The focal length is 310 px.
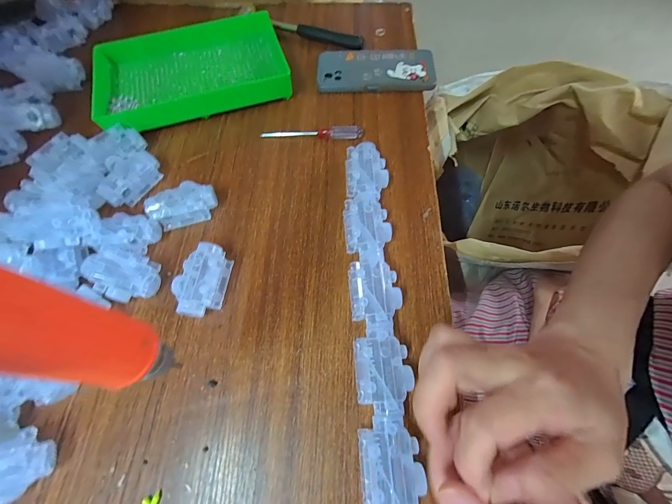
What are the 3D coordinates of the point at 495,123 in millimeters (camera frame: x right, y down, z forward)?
(302, -242, 580)

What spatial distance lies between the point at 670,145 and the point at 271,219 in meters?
0.577

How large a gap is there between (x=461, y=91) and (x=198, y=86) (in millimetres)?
510

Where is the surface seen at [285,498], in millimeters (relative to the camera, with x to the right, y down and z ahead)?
(-39, 192, 239)

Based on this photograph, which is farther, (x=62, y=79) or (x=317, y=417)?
(x=62, y=79)

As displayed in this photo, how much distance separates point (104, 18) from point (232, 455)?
65.4cm

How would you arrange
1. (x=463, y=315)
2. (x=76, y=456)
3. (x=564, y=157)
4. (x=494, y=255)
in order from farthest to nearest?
1. (x=564, y=157)
2. (x=494, y=255)
3. (x=463, y=315)
4. (x=76, y=456)

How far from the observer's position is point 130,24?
51.7 cm

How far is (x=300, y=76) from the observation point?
0.455 m

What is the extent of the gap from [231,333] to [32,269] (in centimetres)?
19.2

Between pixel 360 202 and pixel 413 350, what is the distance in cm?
15.5

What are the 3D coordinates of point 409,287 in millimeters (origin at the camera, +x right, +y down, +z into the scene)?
(74, 35, 308)

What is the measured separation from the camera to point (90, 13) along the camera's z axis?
0.473 m

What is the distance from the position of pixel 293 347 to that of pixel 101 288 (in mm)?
194

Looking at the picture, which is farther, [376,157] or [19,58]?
[19,58]

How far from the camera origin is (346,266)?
32.0 cm

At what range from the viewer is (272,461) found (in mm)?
248

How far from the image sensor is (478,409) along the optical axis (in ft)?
0.511

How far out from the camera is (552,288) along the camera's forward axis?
1.299ft

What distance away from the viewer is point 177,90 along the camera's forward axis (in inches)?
16.38

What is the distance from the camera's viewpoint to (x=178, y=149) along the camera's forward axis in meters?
0.393

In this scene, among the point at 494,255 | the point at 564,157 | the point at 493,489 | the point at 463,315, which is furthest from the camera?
the point at 564,157

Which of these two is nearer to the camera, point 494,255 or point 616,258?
point 616,258
